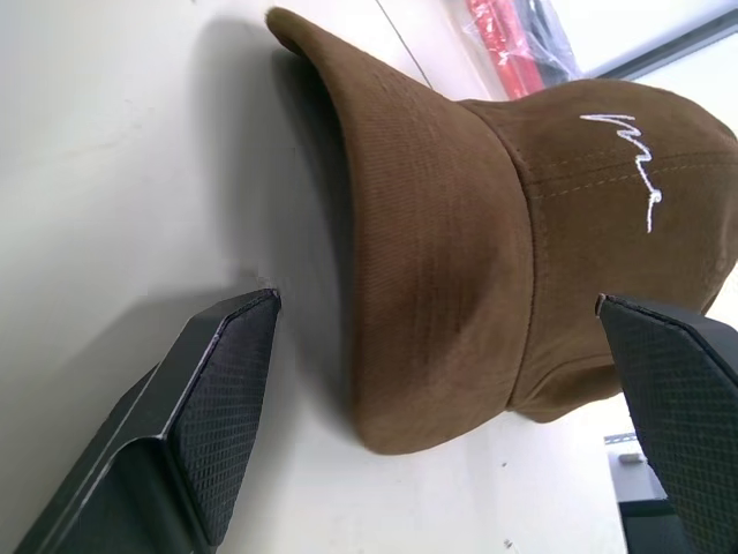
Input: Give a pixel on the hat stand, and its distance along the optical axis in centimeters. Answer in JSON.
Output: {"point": null, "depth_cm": null}
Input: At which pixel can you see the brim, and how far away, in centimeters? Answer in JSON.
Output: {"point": [403, 266], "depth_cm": 10.4}
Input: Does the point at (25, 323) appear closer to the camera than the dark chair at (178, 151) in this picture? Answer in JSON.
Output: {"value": null}
